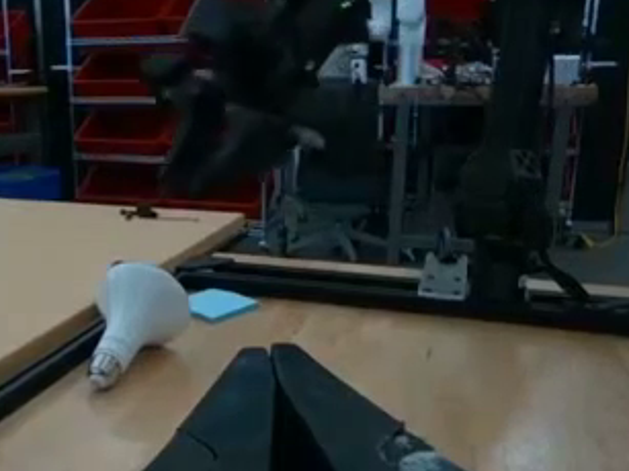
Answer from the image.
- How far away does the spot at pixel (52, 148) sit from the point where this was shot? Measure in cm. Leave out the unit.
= 379.5
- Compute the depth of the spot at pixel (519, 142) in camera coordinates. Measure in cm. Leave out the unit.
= 69.6
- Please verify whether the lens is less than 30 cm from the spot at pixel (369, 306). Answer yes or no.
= No.
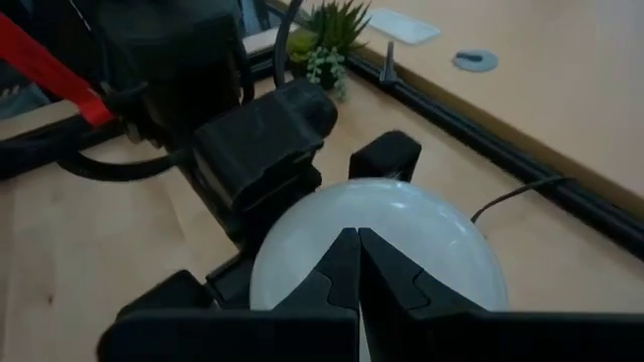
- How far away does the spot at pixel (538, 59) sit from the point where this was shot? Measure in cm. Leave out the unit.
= 52.7
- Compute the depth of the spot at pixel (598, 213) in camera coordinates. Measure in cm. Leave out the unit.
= 30.7
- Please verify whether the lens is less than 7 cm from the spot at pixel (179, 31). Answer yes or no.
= No.
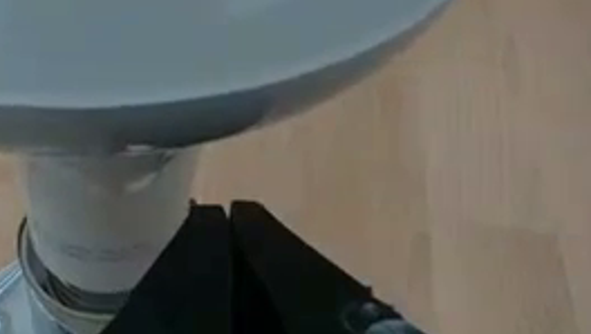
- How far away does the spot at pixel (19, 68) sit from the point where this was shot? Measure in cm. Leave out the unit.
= 6.8
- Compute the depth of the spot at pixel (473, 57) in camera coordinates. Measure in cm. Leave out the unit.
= 33.2
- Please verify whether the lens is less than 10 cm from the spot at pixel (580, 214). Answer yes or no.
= No.
